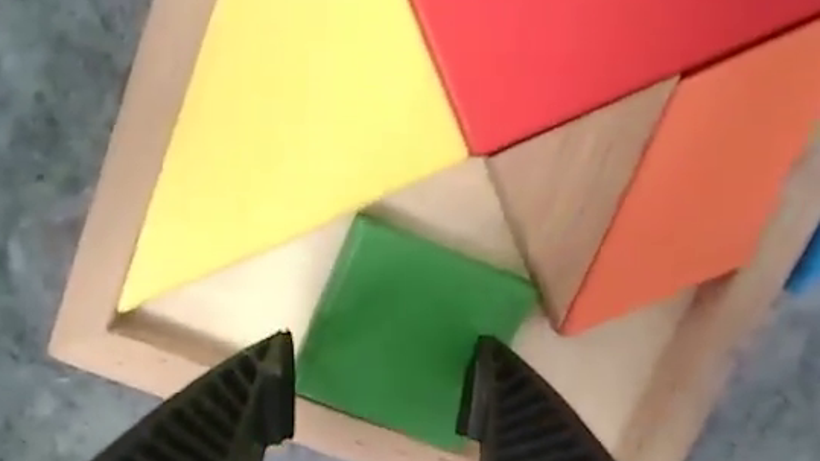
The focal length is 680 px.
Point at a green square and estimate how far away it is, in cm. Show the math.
Pixel: (405, 308)
Opposite edges: (378, 423), (448, 249)
Apparent span = √((448 − 378)² + (423 − 249)²) = 188 px
Real span ≈ 3.6 cm
Depth = focal length × real span / apparent span = 680 × 3.6 / 188 = 13.0 cm
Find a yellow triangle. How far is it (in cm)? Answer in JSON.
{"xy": [314, 110], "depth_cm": 11.6}
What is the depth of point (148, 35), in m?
0.11
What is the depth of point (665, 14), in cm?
11.1
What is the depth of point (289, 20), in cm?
11.3
